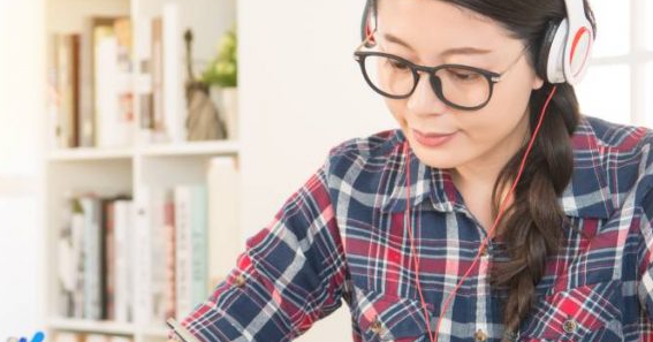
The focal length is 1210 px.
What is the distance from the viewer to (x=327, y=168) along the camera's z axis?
1.70 metres

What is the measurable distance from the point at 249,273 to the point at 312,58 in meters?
1.21

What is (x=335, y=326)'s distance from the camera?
2748 millimetres

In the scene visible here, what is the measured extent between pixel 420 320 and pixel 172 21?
58.9 inches

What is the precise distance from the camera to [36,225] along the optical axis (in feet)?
10.7

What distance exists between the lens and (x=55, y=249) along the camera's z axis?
3.17 meters

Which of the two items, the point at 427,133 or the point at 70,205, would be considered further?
the point at 70,205

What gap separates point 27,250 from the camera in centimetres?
332

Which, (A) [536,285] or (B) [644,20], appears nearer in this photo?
(A) [536,285]

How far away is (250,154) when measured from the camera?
2.72m

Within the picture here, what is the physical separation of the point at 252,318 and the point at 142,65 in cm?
146

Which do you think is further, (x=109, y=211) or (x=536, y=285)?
(x=109, y=211)

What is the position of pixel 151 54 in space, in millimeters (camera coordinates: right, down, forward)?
(-426, -284, 2942)

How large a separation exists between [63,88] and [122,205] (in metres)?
0.38

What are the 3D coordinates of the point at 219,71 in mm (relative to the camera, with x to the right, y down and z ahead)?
(-249, -230, 2814)

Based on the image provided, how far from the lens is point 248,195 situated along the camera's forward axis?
2.71 m

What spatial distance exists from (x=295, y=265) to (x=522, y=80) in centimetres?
40

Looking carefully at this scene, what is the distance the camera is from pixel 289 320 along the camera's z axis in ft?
5.42

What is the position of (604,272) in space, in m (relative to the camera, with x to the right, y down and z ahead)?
(0.34, 0.13, 1.53)

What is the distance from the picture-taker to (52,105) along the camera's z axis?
320 centimetres

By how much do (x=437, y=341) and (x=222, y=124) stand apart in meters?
1.41
